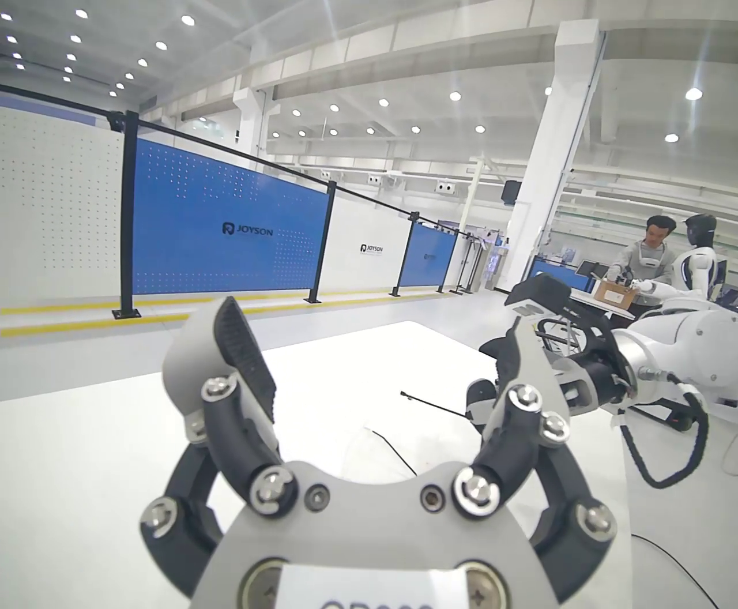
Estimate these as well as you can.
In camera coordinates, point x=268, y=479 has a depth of six centimetres.
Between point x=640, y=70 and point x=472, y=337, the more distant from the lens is point x=640, y=70.
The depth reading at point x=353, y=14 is three hundred ninety-eight centimetres.
